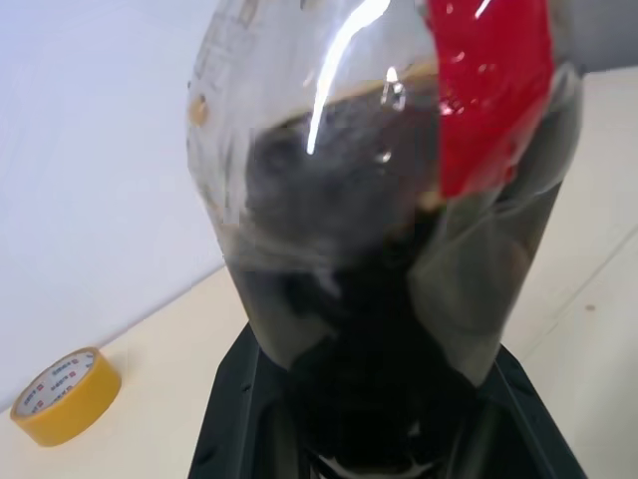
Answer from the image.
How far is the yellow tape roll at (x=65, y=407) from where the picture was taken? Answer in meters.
0.349 m
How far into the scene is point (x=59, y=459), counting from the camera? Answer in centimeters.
34.5 cm
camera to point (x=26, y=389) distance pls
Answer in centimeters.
39.0 cm
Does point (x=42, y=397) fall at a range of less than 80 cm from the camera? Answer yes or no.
yes
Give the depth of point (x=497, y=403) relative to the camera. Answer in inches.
2.5 in
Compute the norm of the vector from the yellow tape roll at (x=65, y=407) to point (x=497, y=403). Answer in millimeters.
401 mm
